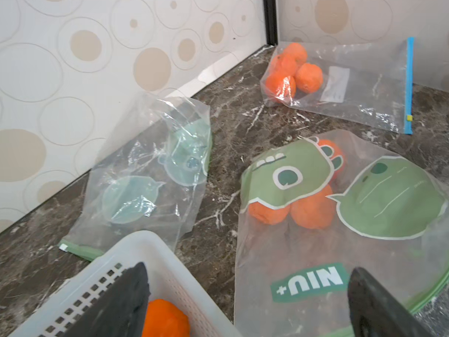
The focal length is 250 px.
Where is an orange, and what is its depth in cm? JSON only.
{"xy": [271, 216], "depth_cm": 35.6}
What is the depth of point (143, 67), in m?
0.625
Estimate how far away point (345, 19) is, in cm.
68.6
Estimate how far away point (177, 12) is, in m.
0.629
